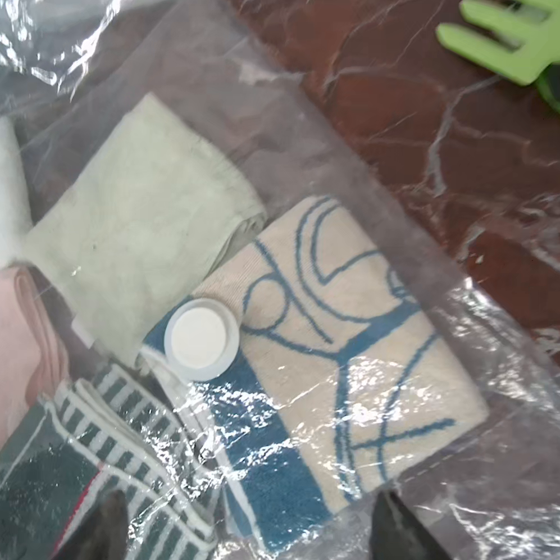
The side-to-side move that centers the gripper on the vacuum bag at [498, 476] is 0.17 meters right.
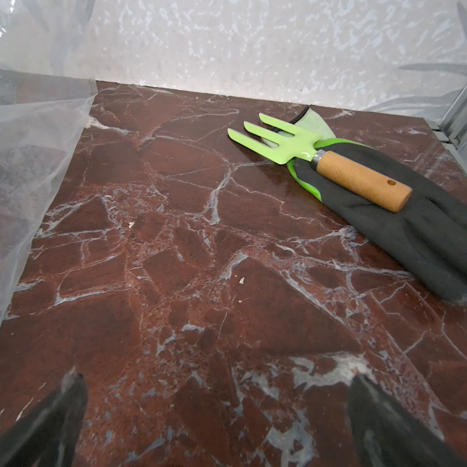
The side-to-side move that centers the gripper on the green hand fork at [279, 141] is 0.07 meters right.
